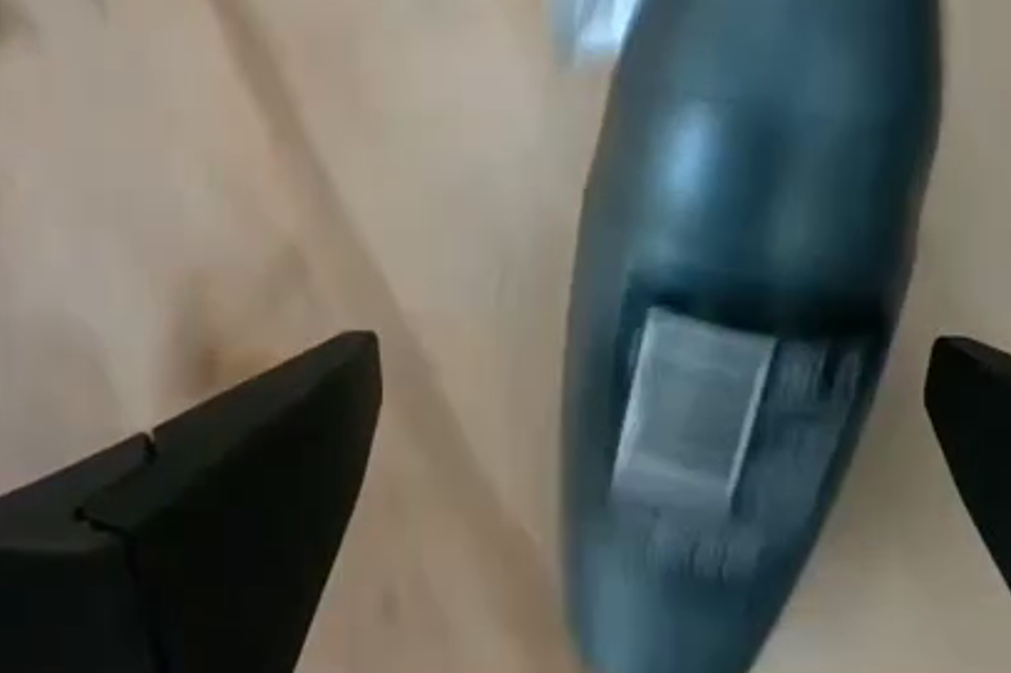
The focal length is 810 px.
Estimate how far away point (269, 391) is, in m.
0.09
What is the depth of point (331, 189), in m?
0.14
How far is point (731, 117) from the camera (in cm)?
9.8
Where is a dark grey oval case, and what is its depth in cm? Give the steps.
Pixel: (743, 239)
Opposite edges: (577, 255), (897, 316)
Apparent size = √((897 − 577)² + (316 − 255)²) = 326 px
Physical size ≈ 4.2 cm
Depth = focal length × physical size ÷ apparent size = 810 × 4.2 ÷ 326 = 10.4 cm
